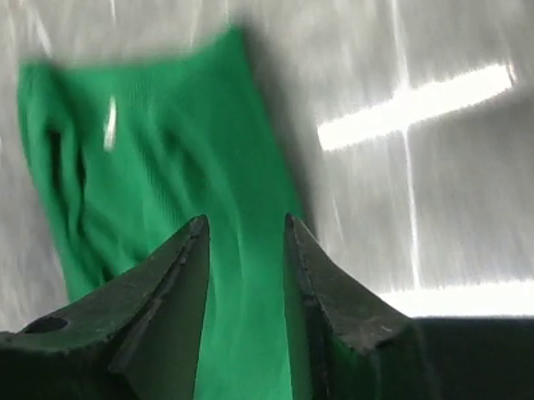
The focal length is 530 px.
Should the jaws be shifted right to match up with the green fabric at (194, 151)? no
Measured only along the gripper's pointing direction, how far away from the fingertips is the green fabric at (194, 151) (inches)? Estimated 2.7 in.
